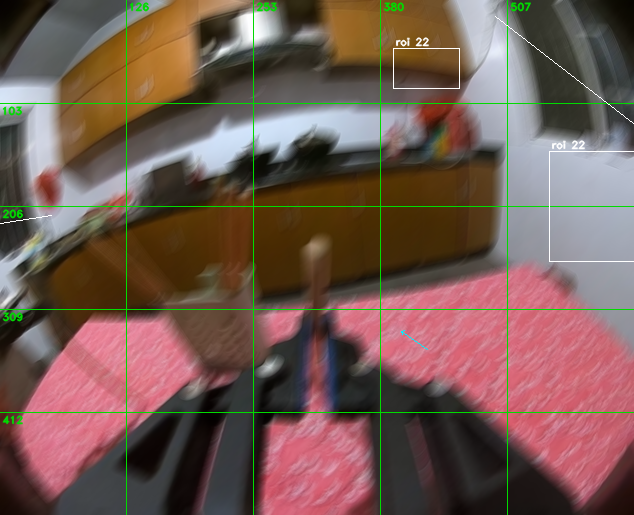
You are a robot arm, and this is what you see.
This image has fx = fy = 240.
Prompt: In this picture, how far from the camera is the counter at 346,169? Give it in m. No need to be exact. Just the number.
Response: 1.3

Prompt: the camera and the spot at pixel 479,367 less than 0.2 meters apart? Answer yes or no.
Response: No

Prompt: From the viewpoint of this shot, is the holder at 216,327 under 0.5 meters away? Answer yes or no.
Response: Yes

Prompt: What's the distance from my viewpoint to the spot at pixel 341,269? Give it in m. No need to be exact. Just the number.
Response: 1.6

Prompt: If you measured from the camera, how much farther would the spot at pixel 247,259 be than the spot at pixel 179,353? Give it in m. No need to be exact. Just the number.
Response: 1.1

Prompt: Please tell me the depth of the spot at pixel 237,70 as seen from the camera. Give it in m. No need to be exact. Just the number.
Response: 1.2

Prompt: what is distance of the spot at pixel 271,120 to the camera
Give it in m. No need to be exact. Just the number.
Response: 1.6

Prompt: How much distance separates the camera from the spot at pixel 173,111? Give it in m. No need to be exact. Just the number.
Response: 1.4

